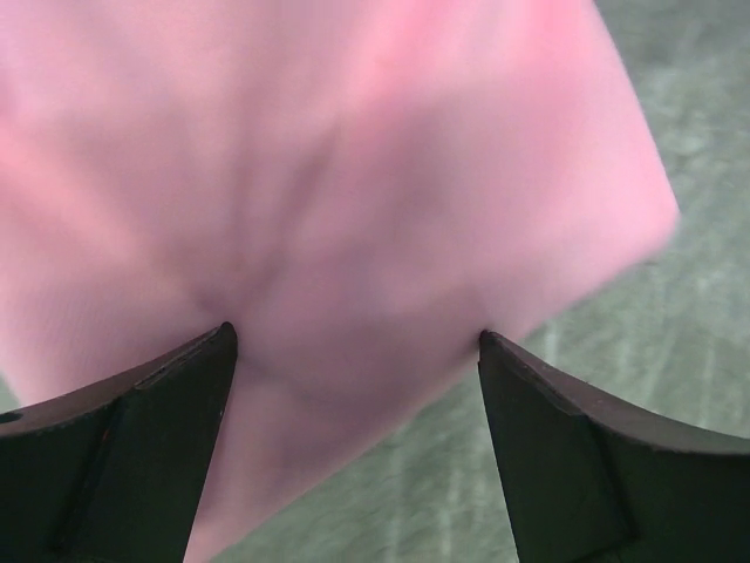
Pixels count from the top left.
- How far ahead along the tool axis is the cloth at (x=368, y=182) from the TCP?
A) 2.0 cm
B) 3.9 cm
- B
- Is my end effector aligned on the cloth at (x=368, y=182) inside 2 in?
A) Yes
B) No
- A
